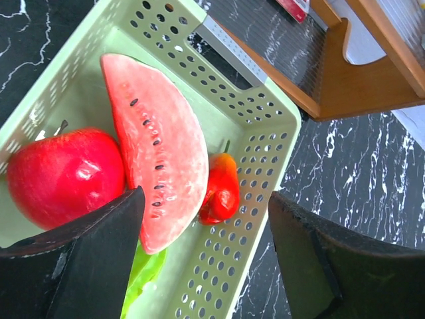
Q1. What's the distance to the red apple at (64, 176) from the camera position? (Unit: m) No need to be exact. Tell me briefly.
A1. Estimated at 0.16 m.

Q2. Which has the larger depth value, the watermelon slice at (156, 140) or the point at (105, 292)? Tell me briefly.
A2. I'd go with the watermelon slice at (156, 140).

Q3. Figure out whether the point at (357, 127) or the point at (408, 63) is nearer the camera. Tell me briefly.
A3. Going with the point at (408, 63).

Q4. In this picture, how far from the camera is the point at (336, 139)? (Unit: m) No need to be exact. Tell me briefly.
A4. Estimated at 0.46 m.

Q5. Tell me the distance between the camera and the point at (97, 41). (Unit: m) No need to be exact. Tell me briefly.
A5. 0.22 m from the camera.

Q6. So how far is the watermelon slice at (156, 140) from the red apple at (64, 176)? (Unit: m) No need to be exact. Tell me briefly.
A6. My estimate is 0.07 m.

